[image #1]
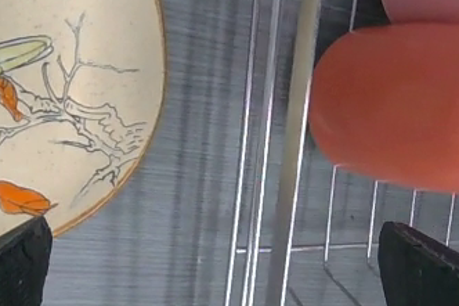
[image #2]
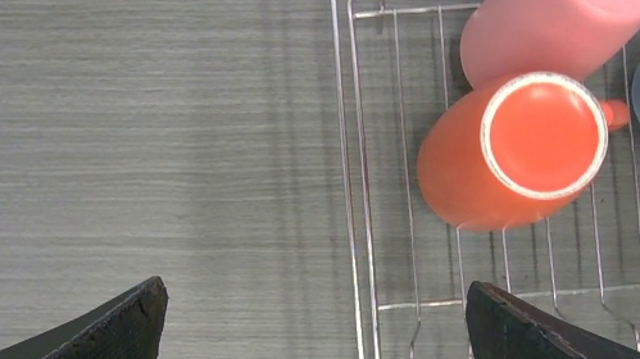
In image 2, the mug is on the right.
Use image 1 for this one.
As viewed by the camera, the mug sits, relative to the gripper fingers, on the right.
